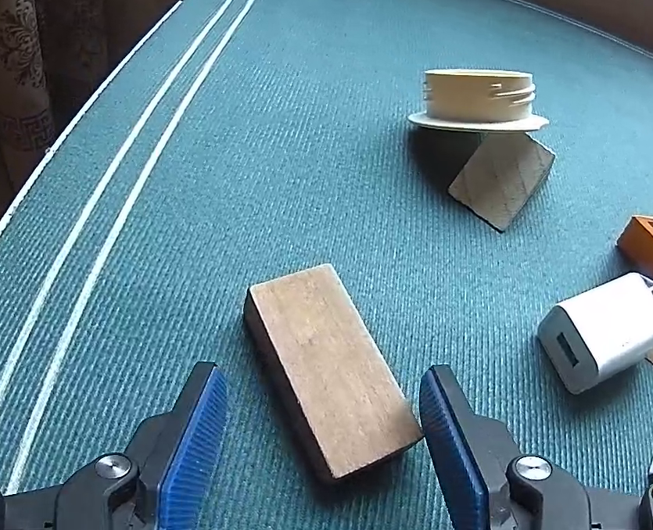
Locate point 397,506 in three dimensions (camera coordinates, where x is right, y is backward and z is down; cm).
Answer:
(1.9, -11.7, 6.5)

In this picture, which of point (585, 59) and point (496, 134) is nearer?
point (496, 134)

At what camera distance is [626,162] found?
247 millimetres

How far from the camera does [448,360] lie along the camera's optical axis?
5.83 inches

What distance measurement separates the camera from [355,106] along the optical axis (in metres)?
0.226

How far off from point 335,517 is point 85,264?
11.0 centimetres

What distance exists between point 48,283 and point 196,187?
0.066m

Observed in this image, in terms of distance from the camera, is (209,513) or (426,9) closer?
(209,513)

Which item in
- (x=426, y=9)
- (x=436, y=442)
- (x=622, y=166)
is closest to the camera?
(x=436, y=442)

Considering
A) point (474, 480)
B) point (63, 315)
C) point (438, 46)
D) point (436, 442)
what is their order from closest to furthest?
point (474, 480) → point (436, 442) → point (63, 315) → point (438, 46)

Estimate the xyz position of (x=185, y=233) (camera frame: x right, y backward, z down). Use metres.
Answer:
(-0.049, -0.162, -0.011)

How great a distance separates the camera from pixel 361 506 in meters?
0.115

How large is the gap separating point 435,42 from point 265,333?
24.9 cm

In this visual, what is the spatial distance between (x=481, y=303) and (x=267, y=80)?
0.150 meters

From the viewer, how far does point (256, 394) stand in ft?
0.430

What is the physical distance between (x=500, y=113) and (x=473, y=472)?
149 mm

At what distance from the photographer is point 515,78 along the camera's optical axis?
17.9 cm

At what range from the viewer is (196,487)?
90 millimetres

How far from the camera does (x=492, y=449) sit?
8.5 cm

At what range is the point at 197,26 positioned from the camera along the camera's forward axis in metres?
0.255

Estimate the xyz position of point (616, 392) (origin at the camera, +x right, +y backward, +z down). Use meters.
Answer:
(0.106, -0.148, 0.047)

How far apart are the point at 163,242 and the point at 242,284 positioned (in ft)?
0.105

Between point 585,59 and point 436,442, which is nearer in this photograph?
point 436,442
